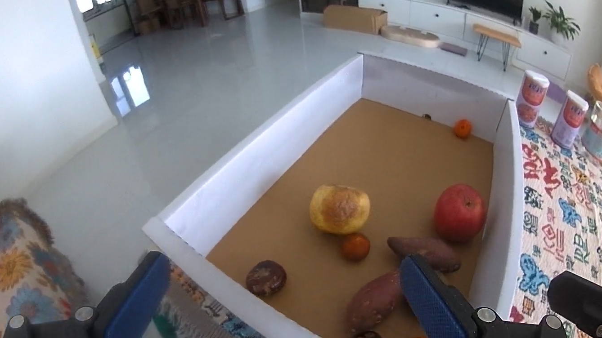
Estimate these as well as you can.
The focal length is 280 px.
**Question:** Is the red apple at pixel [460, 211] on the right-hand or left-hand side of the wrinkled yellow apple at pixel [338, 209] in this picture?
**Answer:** Right

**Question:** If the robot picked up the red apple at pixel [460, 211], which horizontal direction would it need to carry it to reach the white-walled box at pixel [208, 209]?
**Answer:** Left

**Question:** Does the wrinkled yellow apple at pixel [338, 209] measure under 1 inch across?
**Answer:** No

